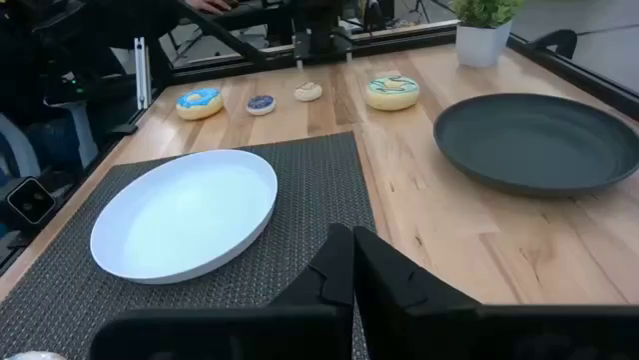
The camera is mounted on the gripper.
Q1. Given the gripper's current pointing direction, how far ahead of the fingertips is the black plate at (535, 144), in inches? Leave out the unit.
A1. 10.5

Q2. am i left of the black plate at (535, 144)
A2. yes

